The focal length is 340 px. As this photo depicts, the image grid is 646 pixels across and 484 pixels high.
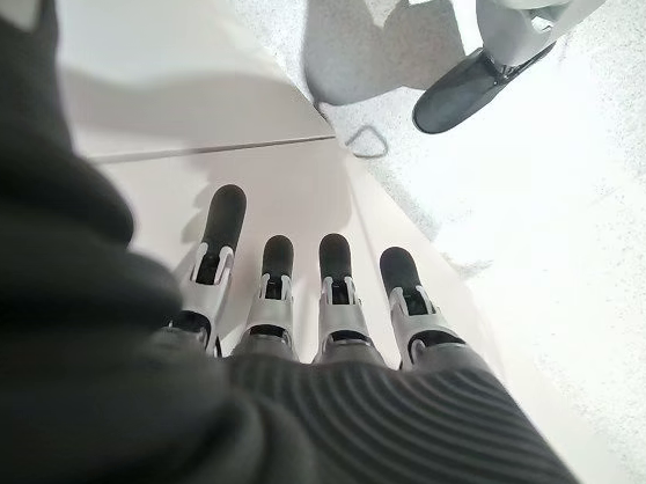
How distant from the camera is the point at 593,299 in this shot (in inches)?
20.02

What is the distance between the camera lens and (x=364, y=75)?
1.618 ft

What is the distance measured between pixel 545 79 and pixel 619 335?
0.357 meters

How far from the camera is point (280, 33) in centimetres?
49.3

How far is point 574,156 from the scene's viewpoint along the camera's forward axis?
0.471 m

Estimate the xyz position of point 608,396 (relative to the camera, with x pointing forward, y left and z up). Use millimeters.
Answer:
(538, -412, -226)

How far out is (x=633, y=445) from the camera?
547mm

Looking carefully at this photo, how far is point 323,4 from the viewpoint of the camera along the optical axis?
18.71 inches

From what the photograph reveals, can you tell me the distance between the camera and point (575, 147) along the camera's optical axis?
0.468 meters

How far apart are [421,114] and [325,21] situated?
0.182m

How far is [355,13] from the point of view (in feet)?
1.549

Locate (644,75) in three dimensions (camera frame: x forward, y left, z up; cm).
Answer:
(43.4, -36.6, 19.0)

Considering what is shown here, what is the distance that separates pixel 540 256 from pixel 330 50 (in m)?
0.404

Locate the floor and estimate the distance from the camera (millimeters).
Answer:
(587, 204), 481 millimeters

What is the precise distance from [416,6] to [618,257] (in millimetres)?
414
